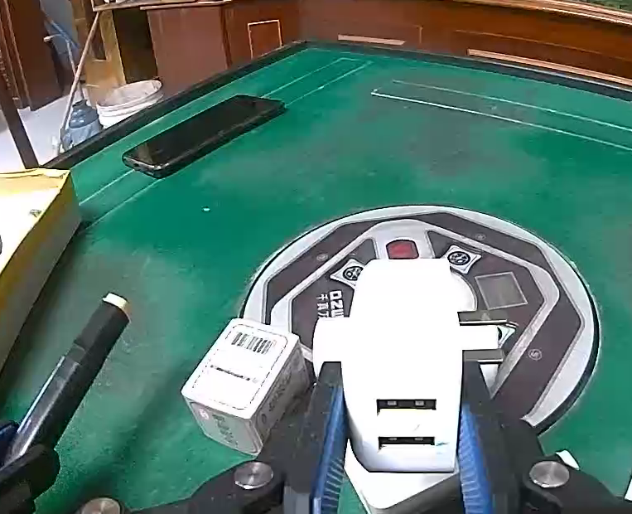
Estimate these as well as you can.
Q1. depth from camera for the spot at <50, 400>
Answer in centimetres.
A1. Estimated at 18.0cm.

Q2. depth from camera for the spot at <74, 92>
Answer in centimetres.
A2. Estimated at 201.5cm.

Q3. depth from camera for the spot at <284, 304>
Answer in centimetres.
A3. Estimated at 28.3cm.

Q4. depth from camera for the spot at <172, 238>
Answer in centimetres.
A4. Estimated at 35.1cm.

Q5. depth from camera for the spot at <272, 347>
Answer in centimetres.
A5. Estimated at 21.2cm.

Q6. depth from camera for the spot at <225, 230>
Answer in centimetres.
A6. Estimated at 34.9cm.

